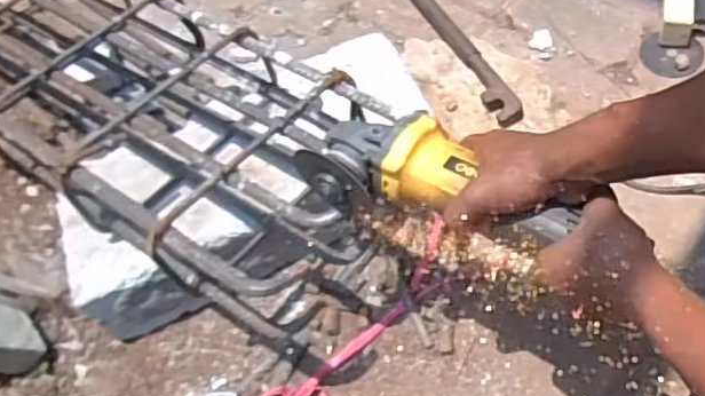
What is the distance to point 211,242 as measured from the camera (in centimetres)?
80.7

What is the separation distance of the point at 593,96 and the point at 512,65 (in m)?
0.124

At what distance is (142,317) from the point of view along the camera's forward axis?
84.6cm

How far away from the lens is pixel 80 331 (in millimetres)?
893

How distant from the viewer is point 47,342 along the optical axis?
2.876 ft

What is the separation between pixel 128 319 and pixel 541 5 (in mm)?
686

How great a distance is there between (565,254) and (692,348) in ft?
0.385

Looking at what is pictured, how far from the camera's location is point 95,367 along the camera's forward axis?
0.864 m

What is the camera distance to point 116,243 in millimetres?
831

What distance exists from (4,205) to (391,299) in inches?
20.54

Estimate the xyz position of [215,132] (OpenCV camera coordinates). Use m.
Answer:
(-0.149, -0.080, 0.887)

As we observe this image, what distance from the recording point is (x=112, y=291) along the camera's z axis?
80.9 cm

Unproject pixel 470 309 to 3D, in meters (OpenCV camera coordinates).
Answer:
(0.136, 0.124, 0.792)

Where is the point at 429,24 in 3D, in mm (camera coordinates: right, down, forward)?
(120, -262, 1054)

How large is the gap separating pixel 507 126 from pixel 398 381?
0.352m

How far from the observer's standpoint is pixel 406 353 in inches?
30.67

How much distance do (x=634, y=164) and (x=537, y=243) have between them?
99mm

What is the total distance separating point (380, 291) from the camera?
82.3 centimetres
